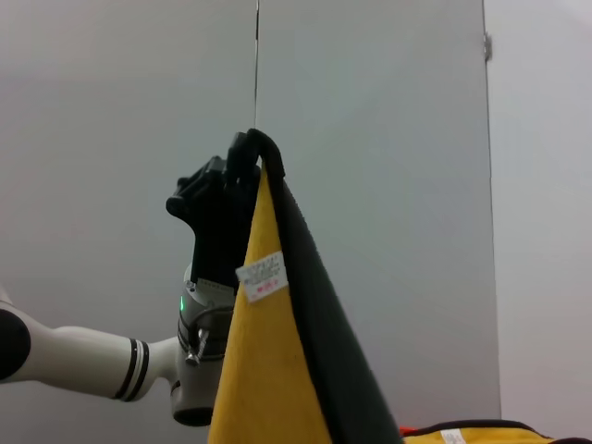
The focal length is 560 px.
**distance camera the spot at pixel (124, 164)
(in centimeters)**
75.7cm.

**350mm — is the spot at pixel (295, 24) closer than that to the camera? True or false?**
False.

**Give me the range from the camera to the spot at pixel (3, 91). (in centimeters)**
73.0cm.

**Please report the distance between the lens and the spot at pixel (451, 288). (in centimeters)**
84.9cm.

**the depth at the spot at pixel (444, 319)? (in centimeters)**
83.9cm.

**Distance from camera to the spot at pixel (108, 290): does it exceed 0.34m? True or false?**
True.

